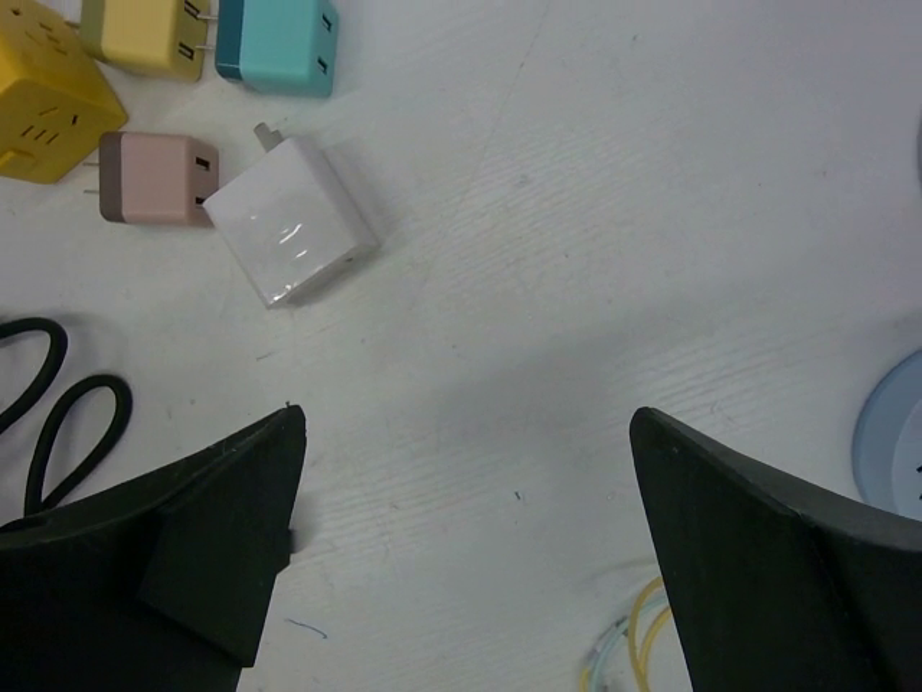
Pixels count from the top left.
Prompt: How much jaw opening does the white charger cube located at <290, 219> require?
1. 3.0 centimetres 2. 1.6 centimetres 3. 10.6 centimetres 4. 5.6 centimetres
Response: 4

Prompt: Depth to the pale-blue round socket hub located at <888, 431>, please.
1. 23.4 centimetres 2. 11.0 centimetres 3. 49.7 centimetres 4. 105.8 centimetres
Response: 1

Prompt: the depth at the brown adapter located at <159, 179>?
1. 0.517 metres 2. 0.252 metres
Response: 2

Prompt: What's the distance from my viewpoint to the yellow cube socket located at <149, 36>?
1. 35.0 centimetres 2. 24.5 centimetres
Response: 2

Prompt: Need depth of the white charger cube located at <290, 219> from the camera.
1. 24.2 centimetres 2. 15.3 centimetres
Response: 1

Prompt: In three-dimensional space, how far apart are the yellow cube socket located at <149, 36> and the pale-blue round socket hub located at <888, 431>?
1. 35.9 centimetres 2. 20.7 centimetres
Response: 1

